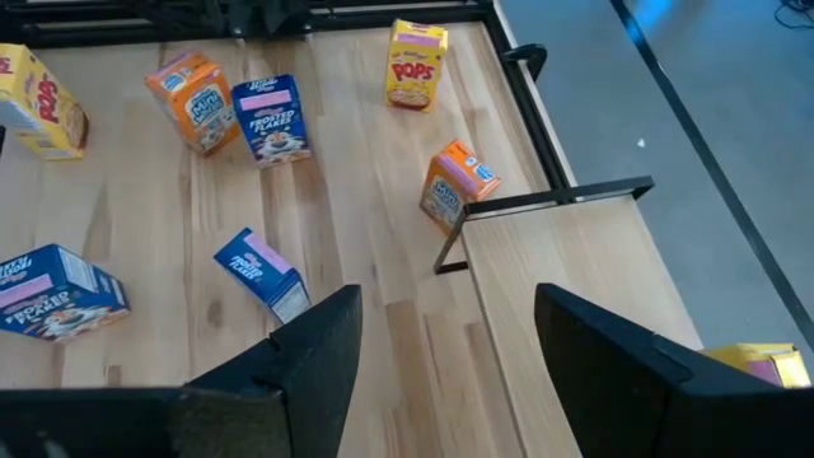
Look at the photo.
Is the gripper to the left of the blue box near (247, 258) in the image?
No
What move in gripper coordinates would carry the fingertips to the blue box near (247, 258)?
Left by 17.0cm, then down by 10.7cm, then forward by 25.8cm
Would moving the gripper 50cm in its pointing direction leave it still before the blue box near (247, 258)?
No
